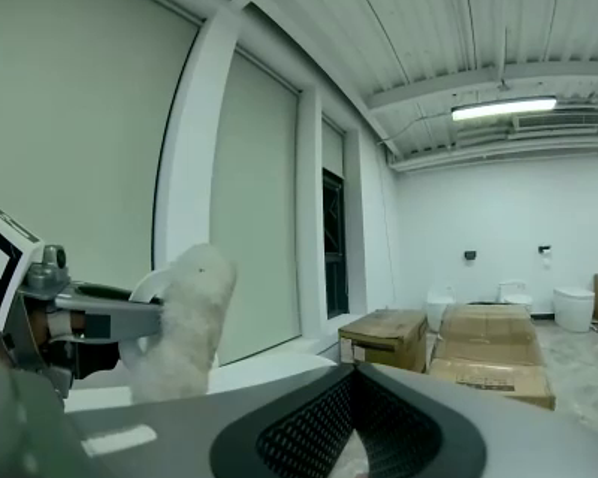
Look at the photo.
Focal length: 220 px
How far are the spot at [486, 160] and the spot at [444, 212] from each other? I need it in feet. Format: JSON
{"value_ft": 3.3}

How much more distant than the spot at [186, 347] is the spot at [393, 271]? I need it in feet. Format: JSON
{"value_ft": 8.7}

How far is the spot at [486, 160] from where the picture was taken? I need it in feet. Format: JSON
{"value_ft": 8.1}

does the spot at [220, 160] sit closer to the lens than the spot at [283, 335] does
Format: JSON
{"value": true}

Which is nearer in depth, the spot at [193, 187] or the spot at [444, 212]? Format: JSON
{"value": "spot at [193, 187]"}

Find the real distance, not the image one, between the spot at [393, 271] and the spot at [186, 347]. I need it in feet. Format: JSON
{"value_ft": 9.8}

